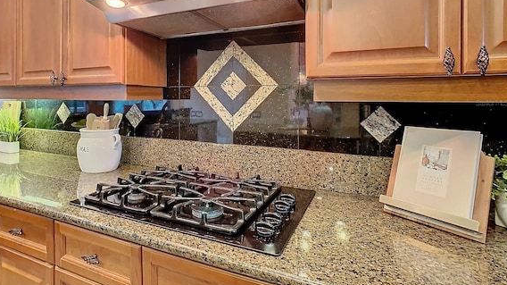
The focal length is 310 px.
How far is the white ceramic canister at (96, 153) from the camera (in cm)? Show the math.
Opposite edges: (76, 150), (122, 150)
Physical size ≈ 23.7 cm
Size in pixels = 122 − 76 = 46 px
Distance = focal length × physical size ÷ size in pixels = 310 × 23.7 ÷ 46 = 159.7 cm
